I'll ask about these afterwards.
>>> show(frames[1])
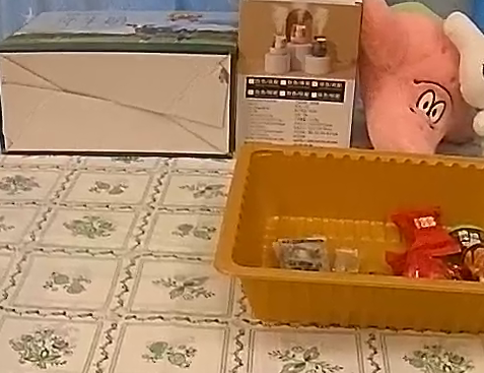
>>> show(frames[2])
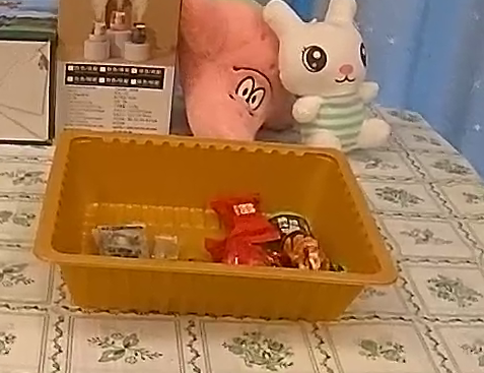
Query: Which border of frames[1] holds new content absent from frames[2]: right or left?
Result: left
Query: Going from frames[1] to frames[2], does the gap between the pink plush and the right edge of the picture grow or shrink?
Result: grow
